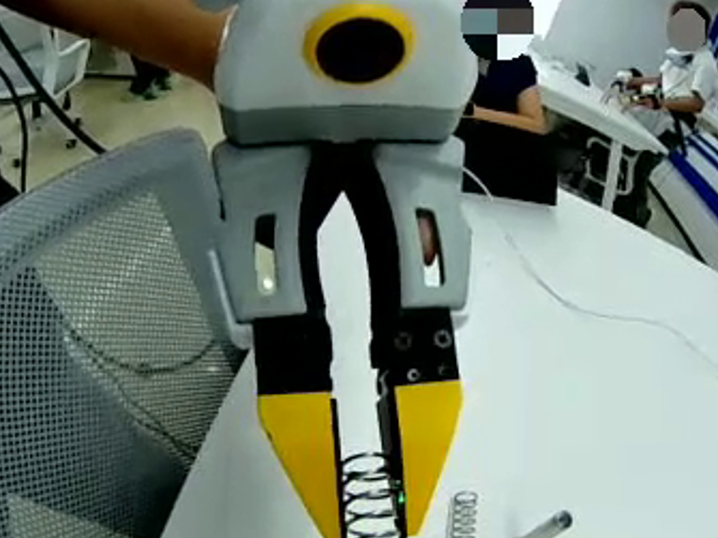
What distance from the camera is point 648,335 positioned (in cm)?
47.1

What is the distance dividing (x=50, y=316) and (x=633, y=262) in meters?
0.720

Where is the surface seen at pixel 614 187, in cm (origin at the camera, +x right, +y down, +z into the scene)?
(123.3, -45.3, 195.6)

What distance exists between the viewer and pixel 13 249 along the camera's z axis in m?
0.181

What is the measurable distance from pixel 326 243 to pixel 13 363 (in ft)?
1.040

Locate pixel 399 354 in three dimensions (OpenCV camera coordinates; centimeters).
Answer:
(1.2, 2.5, 13.0)

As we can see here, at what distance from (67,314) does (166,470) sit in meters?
0.150

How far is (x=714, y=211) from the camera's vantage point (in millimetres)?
2724

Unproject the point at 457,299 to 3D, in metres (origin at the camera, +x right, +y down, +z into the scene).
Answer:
(0.030, 0.009, 0.136)

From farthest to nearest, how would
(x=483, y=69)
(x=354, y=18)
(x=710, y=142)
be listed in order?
(x=710, y=142) > (x=483, y=69) > (x=354, y=18)

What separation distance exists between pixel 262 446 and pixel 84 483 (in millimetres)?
124

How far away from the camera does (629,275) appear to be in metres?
0.576

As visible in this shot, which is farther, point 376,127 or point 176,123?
point 176,123

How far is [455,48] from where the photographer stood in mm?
112

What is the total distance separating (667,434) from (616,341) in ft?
0.407

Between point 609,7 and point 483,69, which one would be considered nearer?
point 483,69

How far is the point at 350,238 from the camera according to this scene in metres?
0.469

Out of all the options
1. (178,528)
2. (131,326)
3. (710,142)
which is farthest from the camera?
(710,142)

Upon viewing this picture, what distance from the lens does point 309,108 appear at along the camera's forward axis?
0.419ft

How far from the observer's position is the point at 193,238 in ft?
0.994

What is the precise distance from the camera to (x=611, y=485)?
0.292 metres

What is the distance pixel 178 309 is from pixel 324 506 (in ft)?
0.739

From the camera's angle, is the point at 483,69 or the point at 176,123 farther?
the point at 176,123
